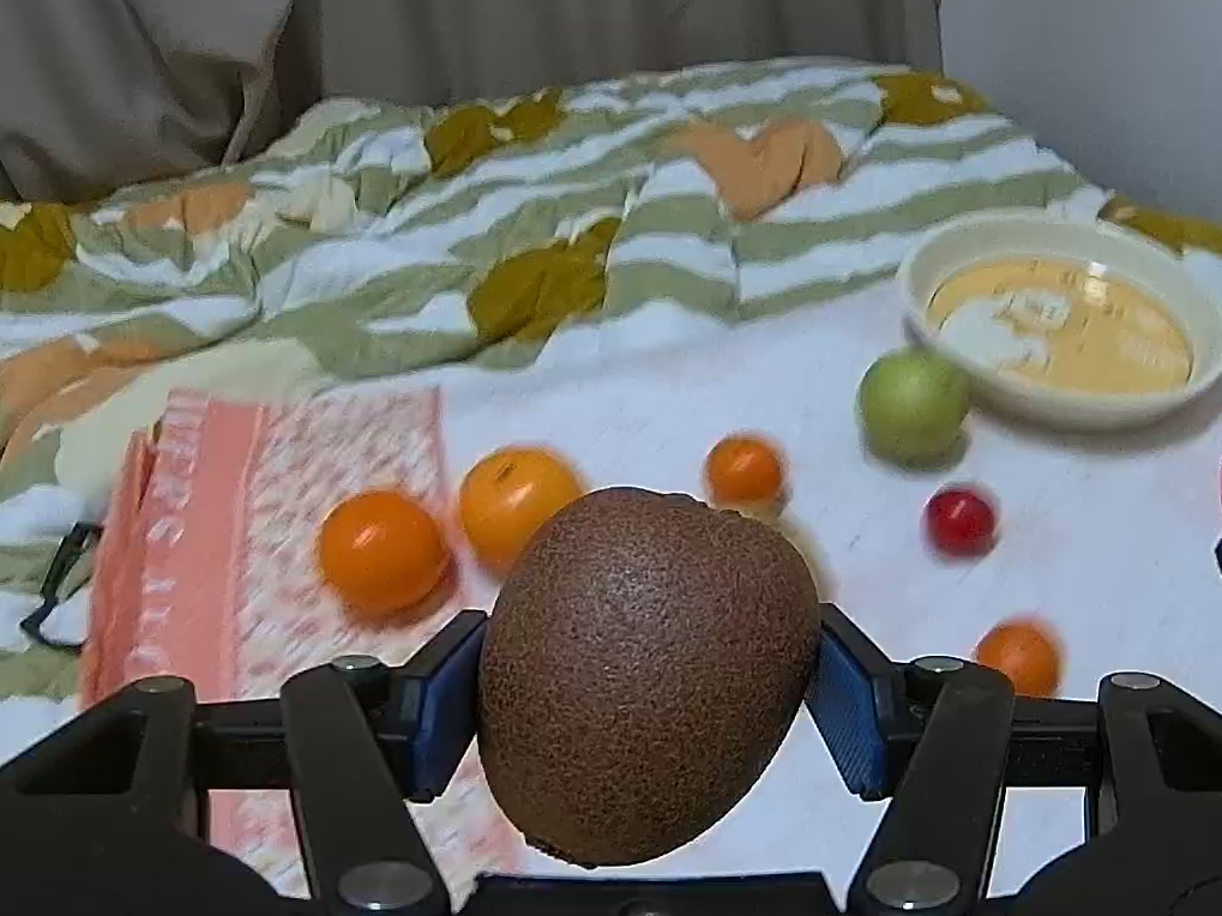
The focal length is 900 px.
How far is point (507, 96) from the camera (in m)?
1.52
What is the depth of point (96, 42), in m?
1.11
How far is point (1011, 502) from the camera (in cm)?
39.9
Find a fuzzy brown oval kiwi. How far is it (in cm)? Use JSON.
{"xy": [645, 675], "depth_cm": 12.0}
